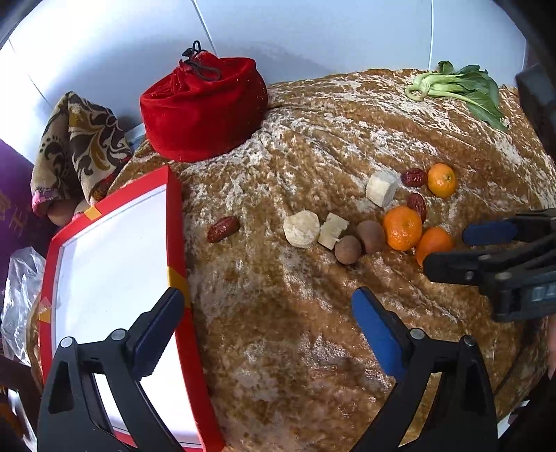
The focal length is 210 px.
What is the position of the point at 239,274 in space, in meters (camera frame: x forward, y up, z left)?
(0.159, -0.036, 0.022)

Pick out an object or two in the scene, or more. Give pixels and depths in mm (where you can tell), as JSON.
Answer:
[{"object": "crumpled clear plastic bag", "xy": [21, 289]}, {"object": "red-rimmed tray", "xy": [176, 223], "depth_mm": 171}]

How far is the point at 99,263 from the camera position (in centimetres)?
18.4

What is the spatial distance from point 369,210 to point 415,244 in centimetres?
4.9

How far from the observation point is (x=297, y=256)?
156mm

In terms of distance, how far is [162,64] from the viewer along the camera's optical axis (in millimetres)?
250

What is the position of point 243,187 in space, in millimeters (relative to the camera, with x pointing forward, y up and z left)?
(197, 36, 24)

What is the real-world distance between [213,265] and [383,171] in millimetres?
174

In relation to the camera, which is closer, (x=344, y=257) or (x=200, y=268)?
(x=344, y=257)

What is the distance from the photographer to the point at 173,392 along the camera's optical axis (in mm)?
114

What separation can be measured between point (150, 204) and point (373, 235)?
0.217 meters

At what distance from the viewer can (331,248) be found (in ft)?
0.504

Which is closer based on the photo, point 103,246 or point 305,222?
point 305,222

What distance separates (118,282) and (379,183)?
254 millimetres

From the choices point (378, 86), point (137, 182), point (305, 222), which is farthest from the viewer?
point (378, 86)

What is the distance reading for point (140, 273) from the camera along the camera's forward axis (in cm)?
16.7

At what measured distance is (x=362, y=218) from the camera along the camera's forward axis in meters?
0.161

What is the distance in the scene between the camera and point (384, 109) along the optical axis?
0.204 metres
